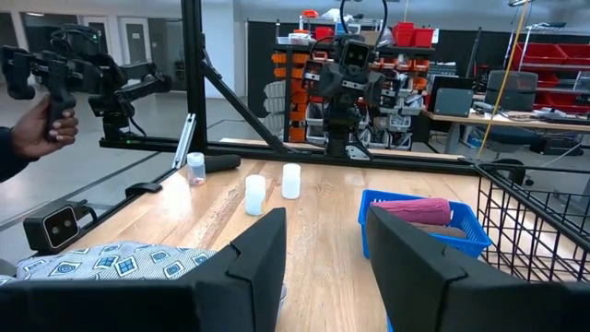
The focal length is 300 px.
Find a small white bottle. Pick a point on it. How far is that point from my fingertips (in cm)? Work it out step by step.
Where the fingertips would meet: at (327, 218), depth ≈ 10.9 cm
Small white bottle: at (195, 158), depth ≈ 59.8 cm
Ahead = object depth - fingertip depth = 59.8 - 10.9 = 48.9 cm
Right of the fingertips ≈ -21.7 cm
Down from the fingertips ≈ -3.8 cm
Distance = sqrt(ahead^2 + right^2 + down^2) = sqrt(48.9^2 + (-21.7)^2 + (-3.8)^2) = 53.6 cm
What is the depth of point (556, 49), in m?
3.284
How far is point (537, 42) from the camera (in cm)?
347.1
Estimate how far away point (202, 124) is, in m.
0.784
